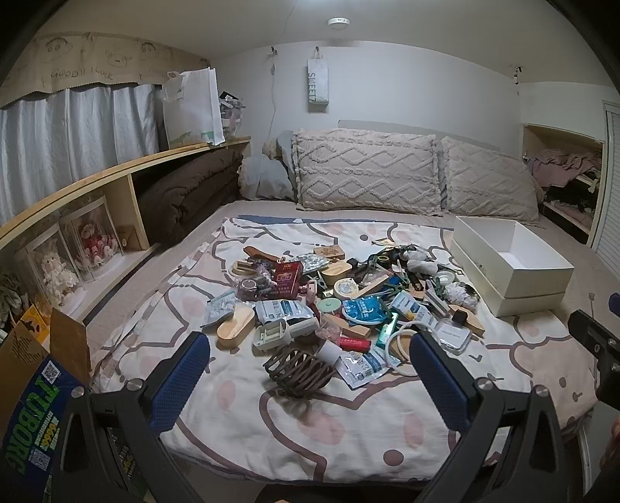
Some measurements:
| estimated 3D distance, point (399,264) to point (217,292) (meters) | 0.413 |
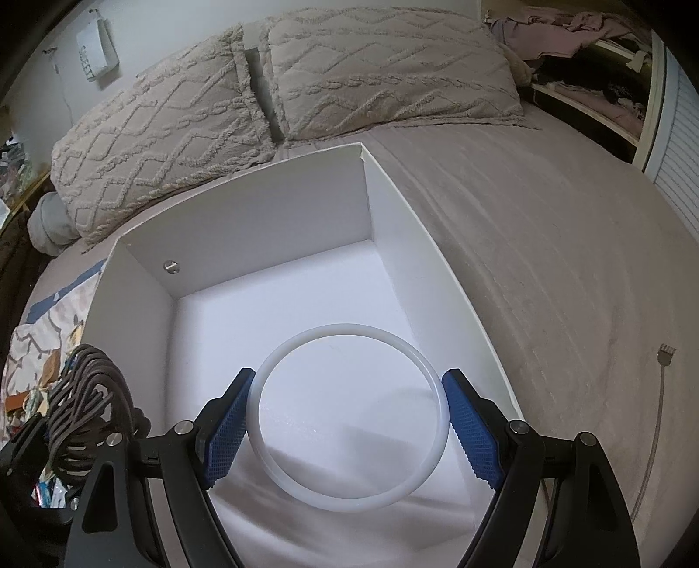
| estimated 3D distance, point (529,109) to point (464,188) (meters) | 0.663 |
